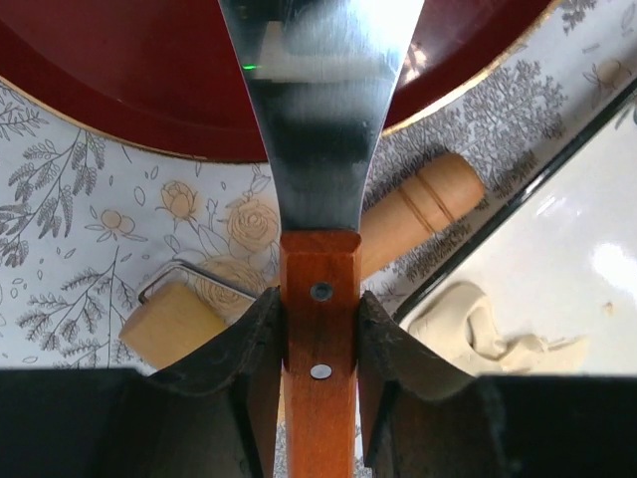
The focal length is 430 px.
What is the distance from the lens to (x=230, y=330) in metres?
0.102

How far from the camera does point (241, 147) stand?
18.8cm

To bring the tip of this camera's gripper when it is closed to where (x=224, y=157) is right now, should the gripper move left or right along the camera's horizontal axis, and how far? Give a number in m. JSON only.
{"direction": "left", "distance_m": 0.040}

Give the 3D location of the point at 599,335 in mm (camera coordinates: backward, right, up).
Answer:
(-243, 163, -56)

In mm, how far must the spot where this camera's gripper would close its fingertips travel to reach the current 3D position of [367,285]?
91

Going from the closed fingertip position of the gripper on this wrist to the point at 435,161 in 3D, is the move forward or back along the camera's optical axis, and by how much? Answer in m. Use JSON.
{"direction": "forward", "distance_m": 0.044}

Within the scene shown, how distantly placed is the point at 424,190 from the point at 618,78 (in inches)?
4.08

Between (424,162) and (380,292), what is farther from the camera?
(380,292)

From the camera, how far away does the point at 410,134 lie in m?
0.203

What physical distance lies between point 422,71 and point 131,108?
5.17 inches

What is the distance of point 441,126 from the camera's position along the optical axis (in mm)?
201

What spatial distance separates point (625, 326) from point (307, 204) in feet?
0.735

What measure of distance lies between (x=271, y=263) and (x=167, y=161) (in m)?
0.073

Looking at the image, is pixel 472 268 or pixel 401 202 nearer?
pixel 401 202

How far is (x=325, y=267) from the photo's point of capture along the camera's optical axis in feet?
0.384

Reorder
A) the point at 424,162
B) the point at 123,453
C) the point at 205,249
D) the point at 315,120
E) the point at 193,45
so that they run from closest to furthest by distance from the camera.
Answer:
the point at 123,453, the point at 315,120, the point at 193,45, the point at 424,162, the point at 205,249

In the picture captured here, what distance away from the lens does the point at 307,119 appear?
0.107 m

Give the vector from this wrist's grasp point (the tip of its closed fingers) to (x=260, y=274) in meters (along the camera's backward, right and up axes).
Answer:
(-0.085, -0.032, 0.001)

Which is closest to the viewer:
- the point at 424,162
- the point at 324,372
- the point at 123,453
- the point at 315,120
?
the point at 123,453

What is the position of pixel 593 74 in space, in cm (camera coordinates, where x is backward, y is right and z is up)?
(-19.1, 12.5, 7.5)

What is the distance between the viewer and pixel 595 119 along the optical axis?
0.601ft

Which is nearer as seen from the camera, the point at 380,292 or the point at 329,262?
the point at 329,262

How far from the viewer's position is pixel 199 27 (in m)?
0.184

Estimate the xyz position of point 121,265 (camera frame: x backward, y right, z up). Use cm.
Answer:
(-23.4, -10.7, -1.4)

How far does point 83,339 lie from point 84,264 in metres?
0.051

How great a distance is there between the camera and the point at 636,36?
0.604 feet
